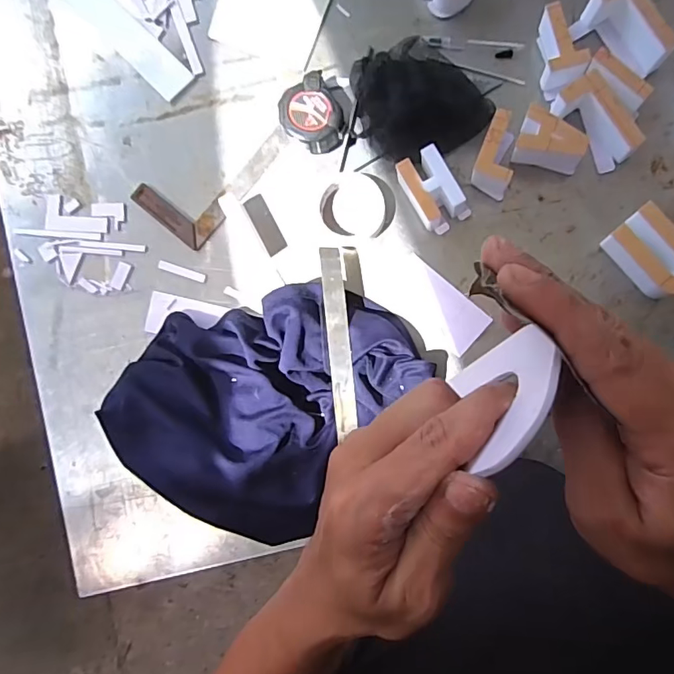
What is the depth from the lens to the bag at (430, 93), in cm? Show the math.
Edges: (370, 51), (457, 149)
Actual size across the view ≈ 16.6 cm
Size in the image = √((457 - 370)² + (149 - 51)²) = 131 px
Focal length ≈ 490 px
Distance from the camera = focal length · actual size / size in the image = 490 · 16.6 / 131 = 62.1 cm
